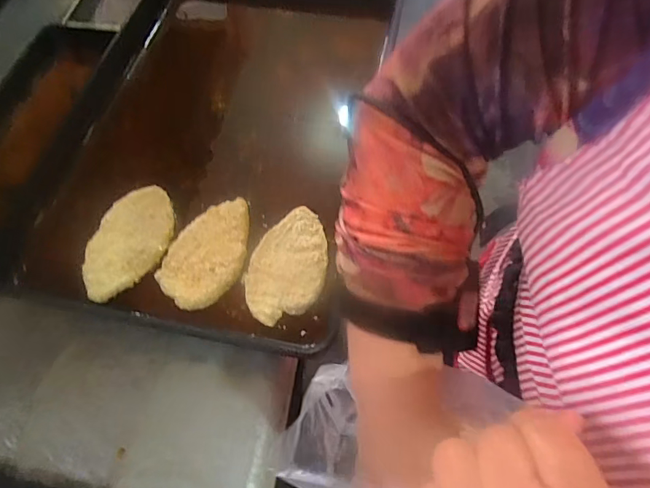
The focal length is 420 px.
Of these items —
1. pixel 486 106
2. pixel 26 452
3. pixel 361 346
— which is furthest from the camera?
pixel 26 452

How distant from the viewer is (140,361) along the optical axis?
0.500 meters

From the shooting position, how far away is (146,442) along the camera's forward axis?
46.3 centimetres

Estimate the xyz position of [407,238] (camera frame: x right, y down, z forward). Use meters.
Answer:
(0.049, -0.003, 0.250)

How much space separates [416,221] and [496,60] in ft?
0.303

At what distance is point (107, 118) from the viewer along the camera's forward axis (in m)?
0.586

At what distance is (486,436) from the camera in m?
0.178

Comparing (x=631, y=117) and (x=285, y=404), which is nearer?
(x=631, y=117)

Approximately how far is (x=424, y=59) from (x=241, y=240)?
1.056 ft

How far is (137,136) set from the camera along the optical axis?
1.985 feet

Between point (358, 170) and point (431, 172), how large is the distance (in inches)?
1.90

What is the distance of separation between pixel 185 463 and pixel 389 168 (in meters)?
0.398

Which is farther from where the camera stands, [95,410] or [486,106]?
[95,410]

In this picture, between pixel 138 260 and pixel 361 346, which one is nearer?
pixel 361 346

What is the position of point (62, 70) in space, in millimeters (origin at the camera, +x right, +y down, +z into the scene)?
(-424, -279, 681)

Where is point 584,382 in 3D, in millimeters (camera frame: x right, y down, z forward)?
(138, 74, 225)

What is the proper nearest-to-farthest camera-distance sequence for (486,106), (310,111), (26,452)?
(486,106) < (26,452) < (310,111)

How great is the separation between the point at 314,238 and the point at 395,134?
261 millimetres

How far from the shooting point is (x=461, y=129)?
0.230 meters

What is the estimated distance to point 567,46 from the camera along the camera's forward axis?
0.189m

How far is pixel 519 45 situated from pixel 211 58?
74.0 centimetres

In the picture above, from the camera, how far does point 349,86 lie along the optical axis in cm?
83.7

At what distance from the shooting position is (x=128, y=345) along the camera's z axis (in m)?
0.509
